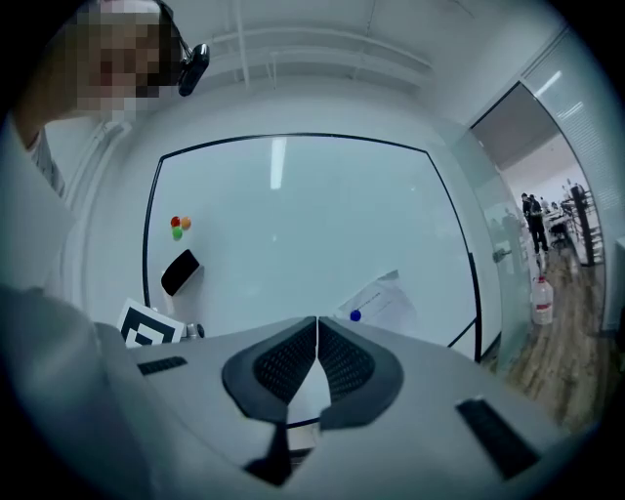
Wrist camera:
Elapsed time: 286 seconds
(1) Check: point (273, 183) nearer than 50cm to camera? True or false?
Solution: true
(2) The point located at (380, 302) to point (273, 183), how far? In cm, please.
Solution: 43.6cm
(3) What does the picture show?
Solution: A wide-angle view from a gripper facing a whiteboard in a white room, with a person close by on the left and a doorway on the right.
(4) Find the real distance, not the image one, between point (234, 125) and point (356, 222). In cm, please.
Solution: 55.5cm
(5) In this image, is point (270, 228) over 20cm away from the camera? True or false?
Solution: true
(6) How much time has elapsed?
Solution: 286 seconds have elapsed.
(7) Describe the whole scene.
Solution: A gripper with dark, ridged fingers points at a whiteboard with a black frame, which holds some small colored round pieces, a dark eraser-like object and a sheet of paper. A person with a blurred face is at the upper left, beside the board. On the right, an open doorway leads to a room with a wood-look floor, where another person stands in the distance.
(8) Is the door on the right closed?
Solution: No, it is open.
